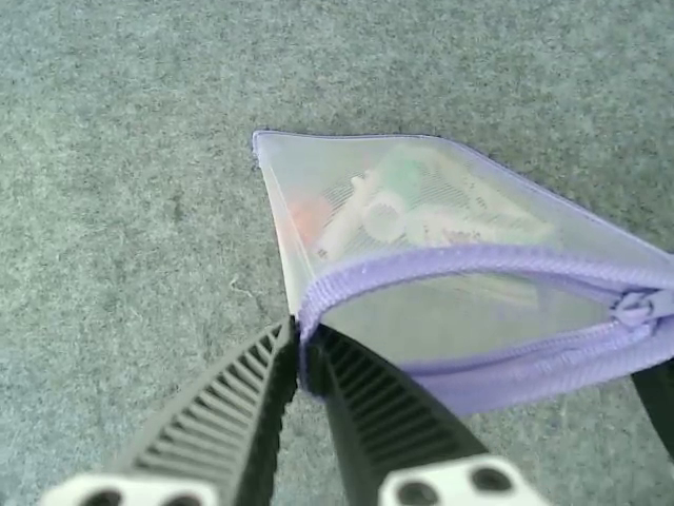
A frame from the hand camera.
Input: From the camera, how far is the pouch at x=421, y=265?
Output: 4in
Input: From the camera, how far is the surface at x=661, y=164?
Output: 13in
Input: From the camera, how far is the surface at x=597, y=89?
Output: 13in
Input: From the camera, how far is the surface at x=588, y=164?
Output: 13in
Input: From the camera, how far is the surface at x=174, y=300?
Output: 12in
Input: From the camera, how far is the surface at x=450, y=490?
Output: 3in
